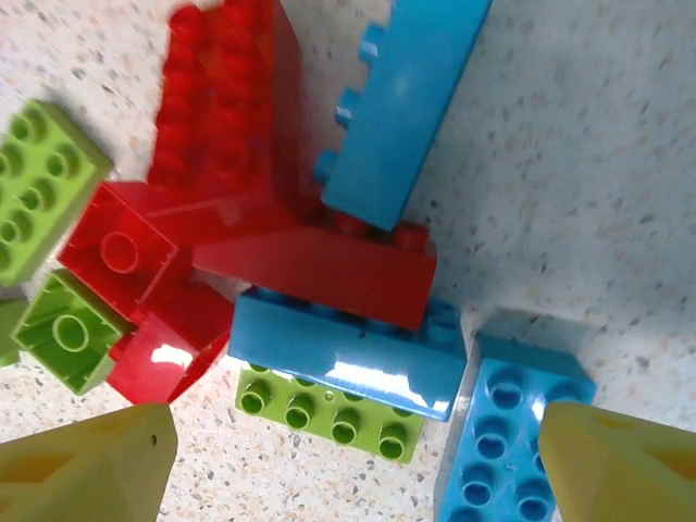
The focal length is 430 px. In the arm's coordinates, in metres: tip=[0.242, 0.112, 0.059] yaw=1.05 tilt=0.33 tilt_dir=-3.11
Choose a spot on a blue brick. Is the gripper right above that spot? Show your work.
Blue brick: pixel (343, 364)
Spot straight below the gripper: (369, 380)
Offset right in the image ≈ -0.007 m
Offset up in the image ≈ 0.004 m
Image right, in the arm's axes = (cos(yaw), sin(yaw)) = (cos(1.05), sin(1.05)) = (0.498, 0.867)
Image up, in the arm's axes = (-sin(yaw), cos(yaw)) = (-0.867, 0.498)
Move = offset right × image right + offset up × image up = -0.007 × (0.498, 0.867) + 0.004 × (-0.867, 0.498) = (-0.007, -0.004) m
New position = tip + move = (0.242, 0.112) + (-0.007, -0.004) = (0.235, 0.108) m
Distance to move = √((-0.007)² + (-0.004)²) = 0.008 m
Lined up (within 0.02 m)? 0.008 < 0.02, so yes
